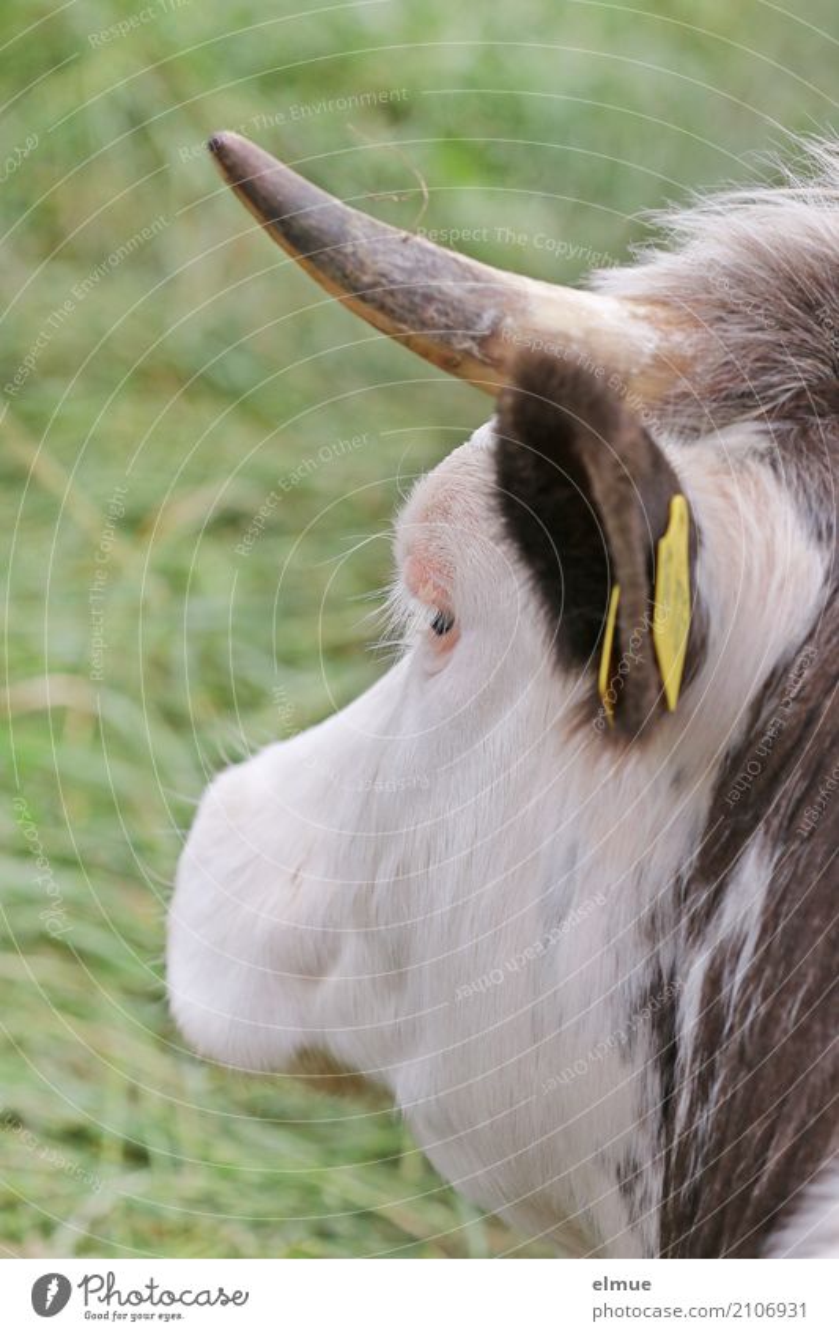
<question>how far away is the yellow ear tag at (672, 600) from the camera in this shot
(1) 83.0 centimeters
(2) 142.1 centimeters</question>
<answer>1</answer>
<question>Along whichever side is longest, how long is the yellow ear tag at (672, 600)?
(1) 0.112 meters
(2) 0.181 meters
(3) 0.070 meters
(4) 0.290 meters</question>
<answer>3</answer>
